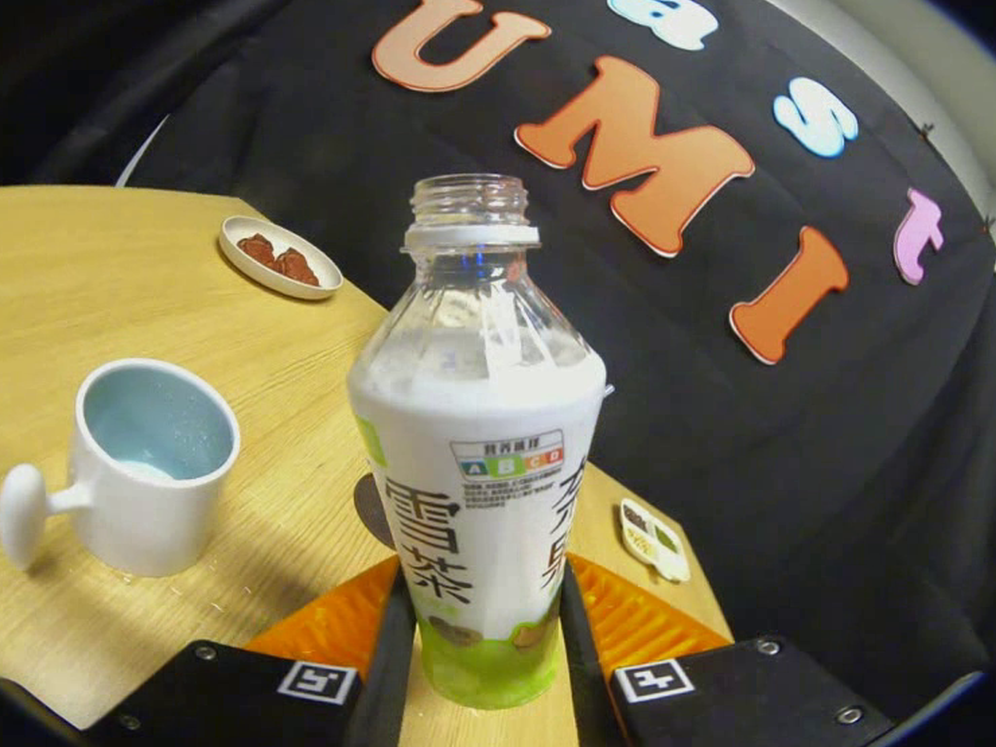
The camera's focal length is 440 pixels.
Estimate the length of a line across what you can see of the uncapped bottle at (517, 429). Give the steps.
Actual size ≈ 5.0 cm
Opposite edges: (375, 469), (601, 407)
Size in pixels = √((601 - 375)² + (469 - 407)²) = 234 px
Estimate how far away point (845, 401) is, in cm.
67.8
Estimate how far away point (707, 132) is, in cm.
59.3
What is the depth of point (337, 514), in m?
0.291
